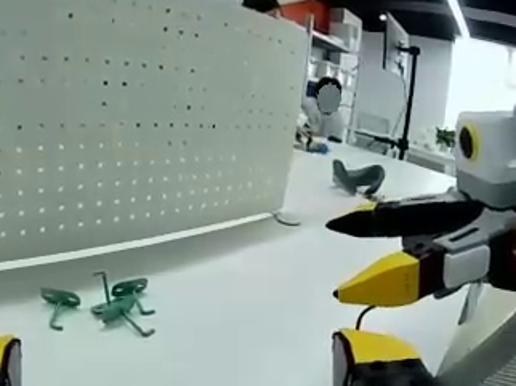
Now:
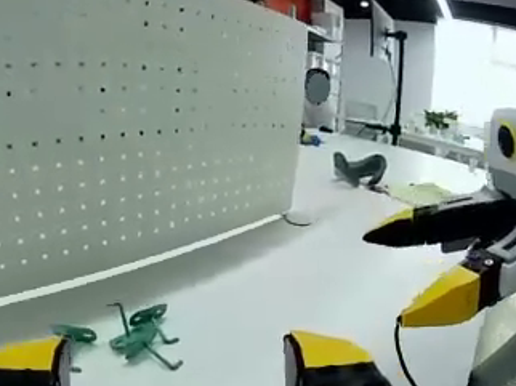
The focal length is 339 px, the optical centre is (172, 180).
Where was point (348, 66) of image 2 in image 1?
[363, 78]
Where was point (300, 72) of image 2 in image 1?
[301, 81]
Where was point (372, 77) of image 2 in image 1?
[385, 91]
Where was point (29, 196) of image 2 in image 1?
[32, 173]
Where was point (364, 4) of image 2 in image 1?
[383, 17]
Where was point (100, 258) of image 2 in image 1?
[93, 236]
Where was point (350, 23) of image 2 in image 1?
[366, 35]
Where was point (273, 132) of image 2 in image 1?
[268, 134]
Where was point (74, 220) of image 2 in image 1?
[71, 198]
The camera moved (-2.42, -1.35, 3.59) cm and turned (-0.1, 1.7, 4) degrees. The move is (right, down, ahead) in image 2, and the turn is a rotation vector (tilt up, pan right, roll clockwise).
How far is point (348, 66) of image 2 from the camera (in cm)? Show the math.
In image 1: (363, 78)
Lens distortion: too large to triangulate
Depth ~ 464.9 cm
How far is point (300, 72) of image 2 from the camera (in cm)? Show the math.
In image 1: (301, 81)
Lens distortion: too large to triangulate
Depth ~ 55.8 cm
